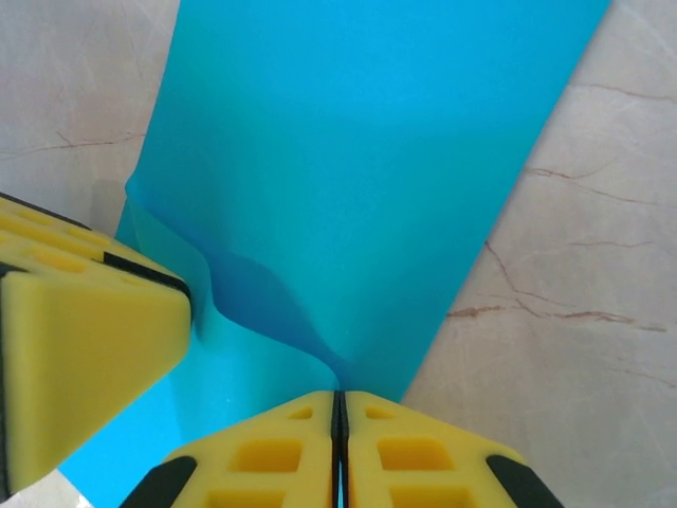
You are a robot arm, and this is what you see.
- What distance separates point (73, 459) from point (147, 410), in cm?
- around 4.1 cm
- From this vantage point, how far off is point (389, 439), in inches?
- around 2.7 in
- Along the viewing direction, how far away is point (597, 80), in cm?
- around 7.5 cm
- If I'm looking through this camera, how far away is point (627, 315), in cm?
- around 7.6 cm
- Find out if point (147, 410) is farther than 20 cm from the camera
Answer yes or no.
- no
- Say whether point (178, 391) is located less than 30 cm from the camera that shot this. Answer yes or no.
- yes
